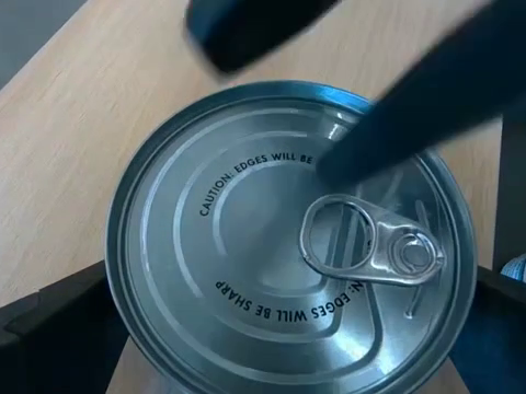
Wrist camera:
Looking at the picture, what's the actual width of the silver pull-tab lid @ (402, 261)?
1.6 centimeters
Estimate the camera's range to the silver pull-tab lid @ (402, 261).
7.5 centimeters
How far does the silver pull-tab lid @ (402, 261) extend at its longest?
3.1 centimeters
